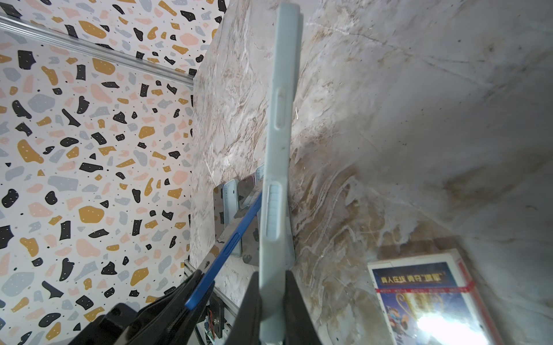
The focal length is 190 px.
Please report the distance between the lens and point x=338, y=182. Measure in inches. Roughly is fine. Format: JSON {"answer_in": 8}
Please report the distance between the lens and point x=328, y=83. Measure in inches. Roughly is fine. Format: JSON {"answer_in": 9}
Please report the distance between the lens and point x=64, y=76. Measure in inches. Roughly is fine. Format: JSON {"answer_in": 26}
